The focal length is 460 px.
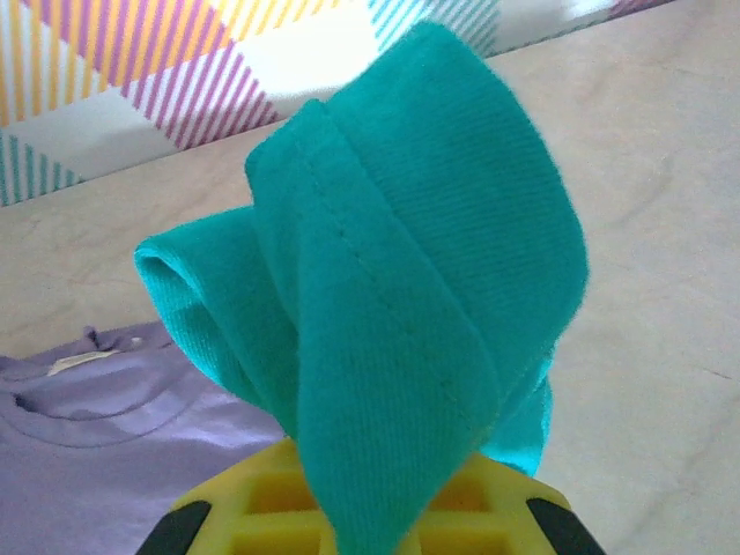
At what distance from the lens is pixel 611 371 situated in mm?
271

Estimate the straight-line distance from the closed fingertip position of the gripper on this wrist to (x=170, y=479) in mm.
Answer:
213

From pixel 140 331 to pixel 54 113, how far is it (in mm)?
162

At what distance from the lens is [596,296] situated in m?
0.283

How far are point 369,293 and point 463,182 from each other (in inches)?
0.82

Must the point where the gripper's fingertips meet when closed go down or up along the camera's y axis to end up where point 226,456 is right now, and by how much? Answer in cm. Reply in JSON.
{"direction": "down", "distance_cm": 6.5}

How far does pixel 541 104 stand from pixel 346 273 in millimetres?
314

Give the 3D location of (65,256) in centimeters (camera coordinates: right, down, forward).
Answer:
(-24.4, -1.9, 36.8)

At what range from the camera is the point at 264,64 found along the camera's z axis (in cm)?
31.0

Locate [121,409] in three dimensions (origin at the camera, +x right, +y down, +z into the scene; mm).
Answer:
(-146, 79, 272)

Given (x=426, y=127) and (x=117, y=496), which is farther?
(x=117, y=496)

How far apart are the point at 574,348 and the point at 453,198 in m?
0.249

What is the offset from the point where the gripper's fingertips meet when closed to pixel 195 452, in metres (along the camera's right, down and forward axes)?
(-0.097, 0.064, 0.166)

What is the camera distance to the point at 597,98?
12.41 inches

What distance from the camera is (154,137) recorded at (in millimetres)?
351

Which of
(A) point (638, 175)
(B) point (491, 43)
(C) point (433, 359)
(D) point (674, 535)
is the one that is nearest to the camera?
(C) point (433, 359)

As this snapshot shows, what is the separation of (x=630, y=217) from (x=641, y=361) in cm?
9.2

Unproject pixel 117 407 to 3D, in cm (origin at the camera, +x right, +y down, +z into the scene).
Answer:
(-14.9, 7.8, 27.3)

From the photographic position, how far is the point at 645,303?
0.907 feet

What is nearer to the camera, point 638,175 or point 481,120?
point 481,120

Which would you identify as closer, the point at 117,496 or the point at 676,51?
the point at 117,496

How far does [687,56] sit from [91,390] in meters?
0.452

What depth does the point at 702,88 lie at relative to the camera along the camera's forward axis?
0.994ft

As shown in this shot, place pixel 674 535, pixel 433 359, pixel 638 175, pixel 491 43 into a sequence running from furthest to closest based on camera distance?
pixel 491 43 > pixel 638 175 > pixel 674 535 > pixel 433 359

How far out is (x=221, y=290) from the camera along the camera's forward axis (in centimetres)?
7.8

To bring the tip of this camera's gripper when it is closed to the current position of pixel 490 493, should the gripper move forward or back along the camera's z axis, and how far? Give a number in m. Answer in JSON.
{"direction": "back", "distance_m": 0.028}

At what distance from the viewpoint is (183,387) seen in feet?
0.871
